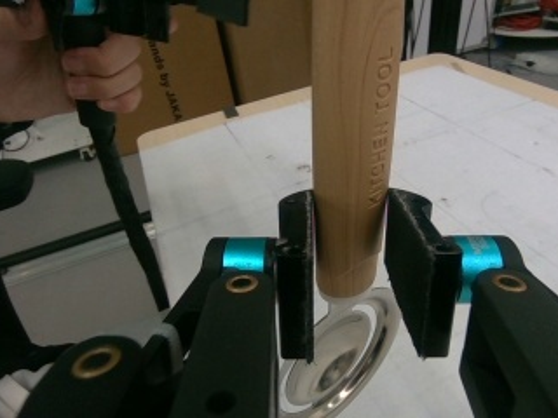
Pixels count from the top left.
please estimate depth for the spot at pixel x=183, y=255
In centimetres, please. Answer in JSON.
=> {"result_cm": 34.6}
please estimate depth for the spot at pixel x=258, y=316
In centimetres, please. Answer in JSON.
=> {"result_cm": 5.9}
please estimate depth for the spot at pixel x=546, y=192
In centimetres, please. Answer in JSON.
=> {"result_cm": 33.4}
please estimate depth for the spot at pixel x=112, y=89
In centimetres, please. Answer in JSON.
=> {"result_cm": 26.6}
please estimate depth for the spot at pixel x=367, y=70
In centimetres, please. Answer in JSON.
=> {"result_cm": 7.6}
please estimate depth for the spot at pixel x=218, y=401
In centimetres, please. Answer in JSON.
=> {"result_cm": 4.5}
